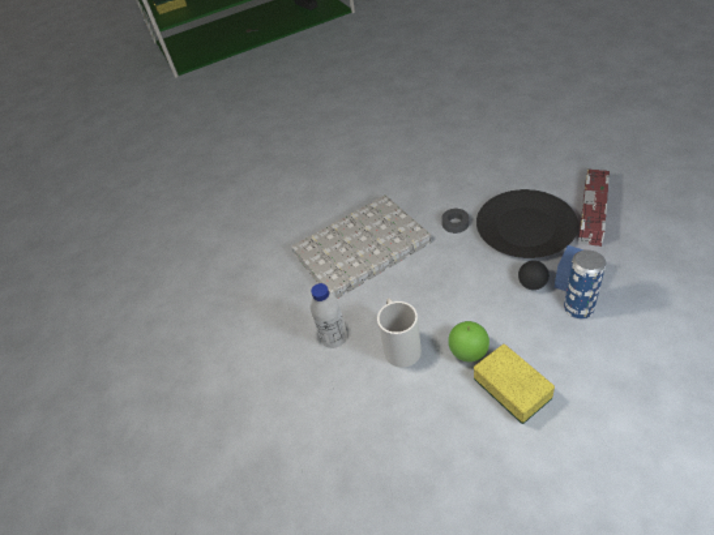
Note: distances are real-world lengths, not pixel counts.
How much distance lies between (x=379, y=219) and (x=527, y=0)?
115.0cm

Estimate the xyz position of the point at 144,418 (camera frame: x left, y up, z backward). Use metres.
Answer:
(0.380, -0.269, -1.027)

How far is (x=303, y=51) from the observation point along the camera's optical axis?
6.152ft

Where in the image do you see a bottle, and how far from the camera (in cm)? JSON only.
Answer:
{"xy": [328, 316], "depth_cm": 99.5}

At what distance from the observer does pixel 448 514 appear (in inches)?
33.03

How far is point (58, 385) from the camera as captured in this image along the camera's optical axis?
110.4 centimetres

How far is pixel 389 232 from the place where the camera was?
3.968 feet

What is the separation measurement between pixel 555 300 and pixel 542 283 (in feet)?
0.14

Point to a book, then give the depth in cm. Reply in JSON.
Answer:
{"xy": [360, 245], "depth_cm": 119.6}

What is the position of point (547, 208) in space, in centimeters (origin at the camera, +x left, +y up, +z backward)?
(-41.0, 12.8, -121.3)

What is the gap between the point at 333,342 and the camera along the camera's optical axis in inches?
41.44

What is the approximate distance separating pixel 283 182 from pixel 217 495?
771mm

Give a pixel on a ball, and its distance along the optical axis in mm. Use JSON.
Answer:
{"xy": [533, 275], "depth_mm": 1046}

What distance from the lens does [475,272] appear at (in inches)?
44.74

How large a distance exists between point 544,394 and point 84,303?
3.155ft

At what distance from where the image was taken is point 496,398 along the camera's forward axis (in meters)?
0.94

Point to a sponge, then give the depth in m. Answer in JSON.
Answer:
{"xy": [513, 382], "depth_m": 0.919}

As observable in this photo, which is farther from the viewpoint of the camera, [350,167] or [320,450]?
[350,167]

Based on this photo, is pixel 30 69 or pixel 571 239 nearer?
pixel 571 239

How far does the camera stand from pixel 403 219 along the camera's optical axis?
1.23m

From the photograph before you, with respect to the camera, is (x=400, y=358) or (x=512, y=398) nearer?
(x=512, y=398)
